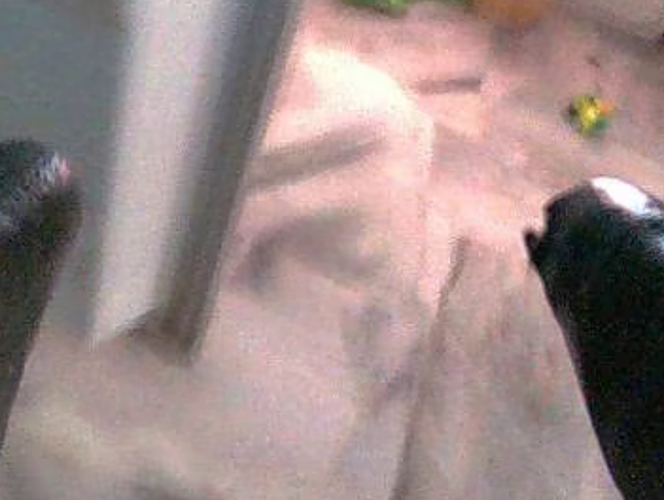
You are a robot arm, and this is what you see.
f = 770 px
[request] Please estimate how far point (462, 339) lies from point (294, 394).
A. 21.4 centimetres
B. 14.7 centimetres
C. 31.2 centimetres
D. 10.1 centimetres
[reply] C. 31.2 centimetres
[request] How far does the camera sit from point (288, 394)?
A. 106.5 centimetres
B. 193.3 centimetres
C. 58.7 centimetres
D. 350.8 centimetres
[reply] A. 106.5 centimetres
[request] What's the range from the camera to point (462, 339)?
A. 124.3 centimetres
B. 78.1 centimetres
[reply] A. 124.3 centimetres
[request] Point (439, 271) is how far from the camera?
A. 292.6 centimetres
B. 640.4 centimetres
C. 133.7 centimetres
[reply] C. 133.7 centimetres
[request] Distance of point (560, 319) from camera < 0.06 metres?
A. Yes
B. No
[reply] B. No
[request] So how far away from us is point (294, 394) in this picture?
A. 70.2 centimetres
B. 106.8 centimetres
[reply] B. 106.8 centimetres
